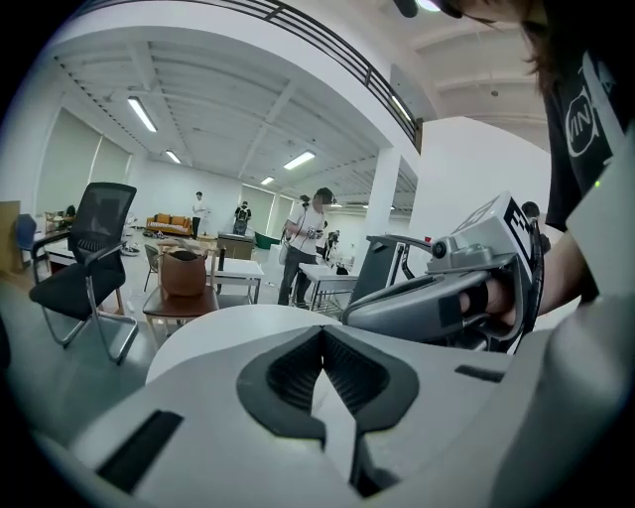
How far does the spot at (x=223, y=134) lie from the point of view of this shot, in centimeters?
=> 249.6 cm
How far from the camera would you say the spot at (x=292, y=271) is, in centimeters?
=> 203.5 cm
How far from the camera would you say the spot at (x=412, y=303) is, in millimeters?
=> 87 mm
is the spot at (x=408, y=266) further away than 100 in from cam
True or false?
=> false
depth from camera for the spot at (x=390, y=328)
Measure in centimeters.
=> 9.0 cm
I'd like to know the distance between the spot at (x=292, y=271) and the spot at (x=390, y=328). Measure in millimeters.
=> 2004 mm
